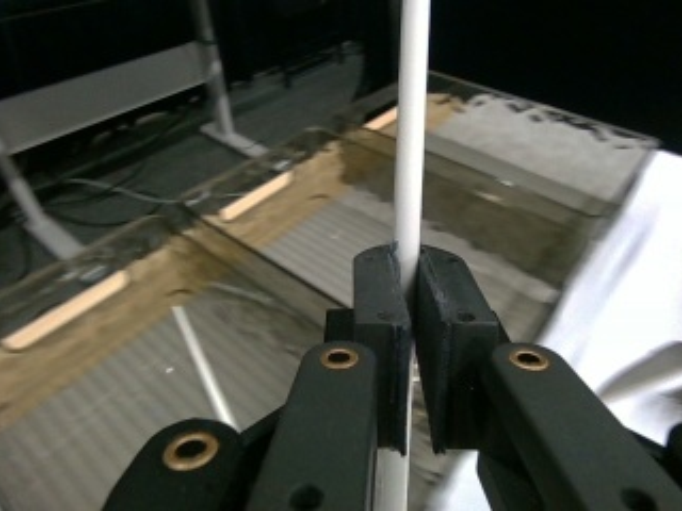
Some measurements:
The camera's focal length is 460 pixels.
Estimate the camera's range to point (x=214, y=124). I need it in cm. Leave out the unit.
205.6
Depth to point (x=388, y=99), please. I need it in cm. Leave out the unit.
51.1
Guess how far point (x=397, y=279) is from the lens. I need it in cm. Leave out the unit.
9.4
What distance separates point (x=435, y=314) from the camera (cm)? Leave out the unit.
8.4
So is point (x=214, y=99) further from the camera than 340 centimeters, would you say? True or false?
False.
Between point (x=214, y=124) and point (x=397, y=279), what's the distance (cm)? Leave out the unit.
212.2
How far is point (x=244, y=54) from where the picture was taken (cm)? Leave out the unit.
242.7
